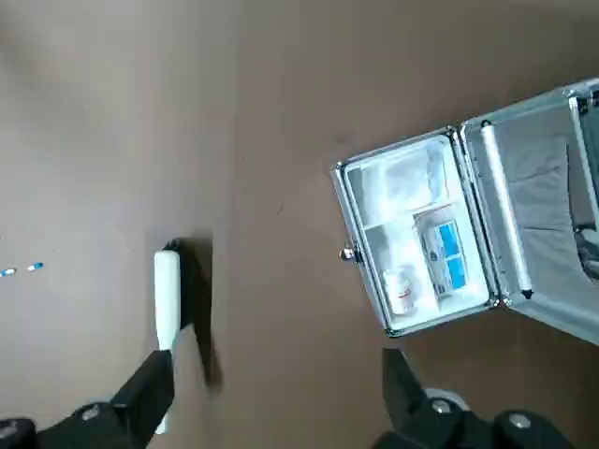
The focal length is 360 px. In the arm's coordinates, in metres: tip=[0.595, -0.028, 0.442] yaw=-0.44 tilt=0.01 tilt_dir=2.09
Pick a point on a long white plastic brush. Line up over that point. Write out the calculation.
Long white plastic brush: pixel (167, 262)
Spot straight below the gripper: (298, 229)
Gap right in the image ≈ -0.195 m
Gap up in the image ≈ -0.040 m
Image right, in the arm's axes = (cos(yaw), sin(yaw)) = (cos(-0.44), sin(-0.44)) = (0.905, -0.426)
Image up, in the arm's axes = (-sin(yaw), cos(yaw)) = (0.426, 0.905)
Move = gap right * image right + gap up * image up = -0.195 * (0.905, -0.426) + (-0.040) * (0.426, 0.905) = (-0.194, 0.047) m
New position = tip + move = (0.595, -0.028) + (-0.194, 0.047) = (0.401, 0.019) m
Length of the move = sqrt((-0.194)^2 + 0.047^2) = 0.200 m
Lined up already (within 0.02 m)? 0.200 >= 0.02, so no
